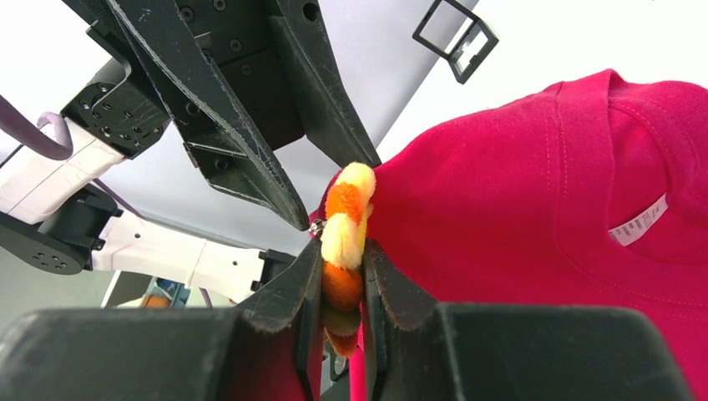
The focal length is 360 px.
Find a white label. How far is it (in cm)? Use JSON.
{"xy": [628, 233], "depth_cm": 17.5}
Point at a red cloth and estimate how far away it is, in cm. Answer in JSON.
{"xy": [508, 190], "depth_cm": 15.9}
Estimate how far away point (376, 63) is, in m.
0.611
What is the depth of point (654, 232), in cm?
17.5
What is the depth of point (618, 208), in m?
0.171
